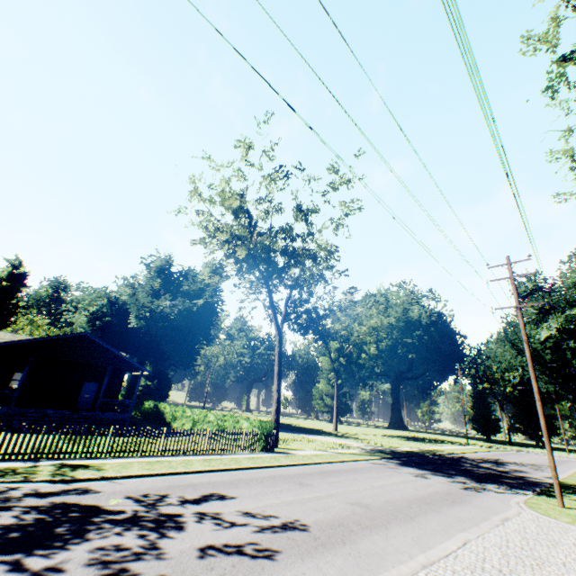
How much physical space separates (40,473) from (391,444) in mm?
33158

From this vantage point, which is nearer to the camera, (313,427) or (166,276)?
(166,276)

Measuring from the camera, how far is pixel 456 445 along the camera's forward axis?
42.1 m

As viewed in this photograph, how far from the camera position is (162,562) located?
5.37 meters

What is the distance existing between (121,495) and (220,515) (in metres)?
3.21

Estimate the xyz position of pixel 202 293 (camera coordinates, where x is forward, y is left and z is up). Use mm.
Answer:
(43438, 12828, -882)

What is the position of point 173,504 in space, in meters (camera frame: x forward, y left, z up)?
(8.28, 3.30, -6.22)

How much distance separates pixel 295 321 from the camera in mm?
27219

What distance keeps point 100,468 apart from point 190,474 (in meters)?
3.29

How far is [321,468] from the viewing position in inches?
612

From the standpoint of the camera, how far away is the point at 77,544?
5.71 metres

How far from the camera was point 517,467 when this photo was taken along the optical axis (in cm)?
2409

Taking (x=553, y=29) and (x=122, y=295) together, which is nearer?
(x=553, y=29)

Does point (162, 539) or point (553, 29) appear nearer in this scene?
point (162, 539)

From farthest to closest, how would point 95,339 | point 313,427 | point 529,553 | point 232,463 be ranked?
point 313,427 → point 95,339 → point 232,463 → point 529,553

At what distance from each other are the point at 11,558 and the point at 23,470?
625 centimetres

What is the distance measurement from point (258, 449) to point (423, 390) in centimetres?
7081

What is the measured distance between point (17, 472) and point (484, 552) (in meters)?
13.9

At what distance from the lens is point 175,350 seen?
131ft

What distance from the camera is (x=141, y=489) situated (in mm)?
9336

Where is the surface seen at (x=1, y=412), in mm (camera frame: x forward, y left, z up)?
(18688, 18600, -8088)

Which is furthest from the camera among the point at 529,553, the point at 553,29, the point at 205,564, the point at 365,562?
the point at 553,29

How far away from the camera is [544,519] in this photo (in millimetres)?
10352
